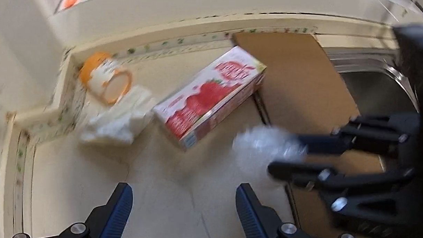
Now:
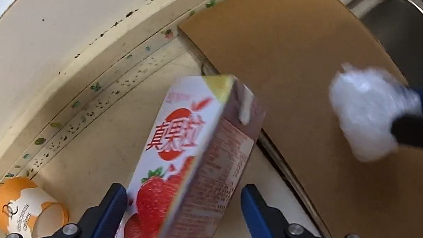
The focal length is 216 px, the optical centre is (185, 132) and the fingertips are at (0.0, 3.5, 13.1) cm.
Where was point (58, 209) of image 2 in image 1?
[125, 78]
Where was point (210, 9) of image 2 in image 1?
[252, 33]
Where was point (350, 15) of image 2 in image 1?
[333, 68]
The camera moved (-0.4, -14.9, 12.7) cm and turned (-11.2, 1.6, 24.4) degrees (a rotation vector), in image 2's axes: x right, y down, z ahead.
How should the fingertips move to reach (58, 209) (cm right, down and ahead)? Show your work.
Same point in image 1: (125, 78)
Lens distortion: too large to triangulate
Depth by eye ≈ 16.1 cm
Right of the camera ≈ -11.5 cm
Down from the camera ≈ 7.0 cm
Offset = (right, down, depth) - fingertips = (-11.5, 7.0, 16.1) - (0.0, 3.5, 13.1) = (-11.5, 3.5, 3.0) cm
Would the fingertips close on that exact spot? no
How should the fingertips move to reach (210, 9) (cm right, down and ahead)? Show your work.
Same point in image 1: (252, 33)
Lens distortion: too large to triangulate
Depth by eye ≈ 18.0 cm
Right of the camera ≈ 2.4 cm
Down from the camera ≈ -11.7 cm
Offset = (right, down, depth) - fingertips = (2.4, -11.7, 18.0) - (0.0, 3.5, 13.1) = (2.4, -15.2, 4.9) cm
Would the fingertips close on that exact spot? no
